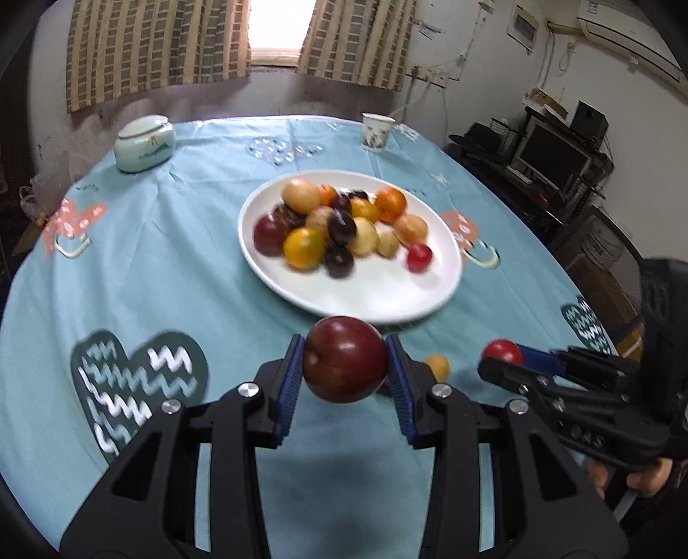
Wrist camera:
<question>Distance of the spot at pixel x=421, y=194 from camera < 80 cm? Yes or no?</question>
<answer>yes</answer>
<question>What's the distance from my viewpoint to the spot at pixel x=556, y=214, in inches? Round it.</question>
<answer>Looks like 32 in.</answer>
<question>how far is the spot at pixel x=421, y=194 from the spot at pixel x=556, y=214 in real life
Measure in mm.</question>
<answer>approx 821 mm</answer>
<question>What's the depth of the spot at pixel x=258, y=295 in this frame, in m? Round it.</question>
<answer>It's roughly 0.24 m from the lens.</answer>
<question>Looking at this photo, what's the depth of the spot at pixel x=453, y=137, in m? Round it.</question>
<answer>1.21 m from the camera.</answer>
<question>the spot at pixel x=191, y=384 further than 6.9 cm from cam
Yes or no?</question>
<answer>yes</answer>
